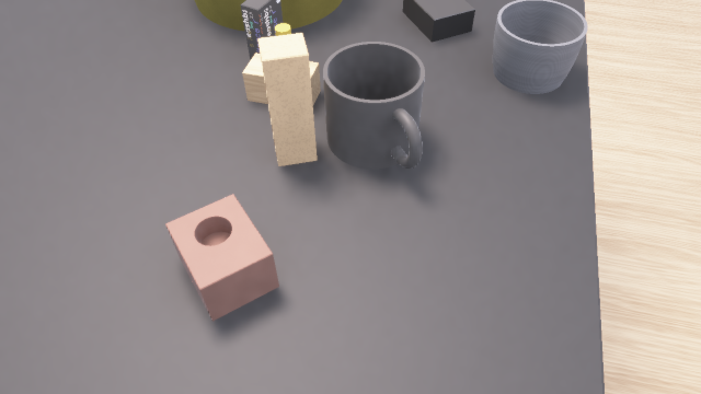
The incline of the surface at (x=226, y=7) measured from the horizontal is 84°.
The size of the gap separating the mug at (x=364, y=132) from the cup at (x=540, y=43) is 9.9 centimeters.
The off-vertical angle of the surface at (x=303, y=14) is 8°.
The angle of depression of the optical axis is 49°.
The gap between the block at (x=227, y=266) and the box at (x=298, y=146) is 6.7 centimeters.
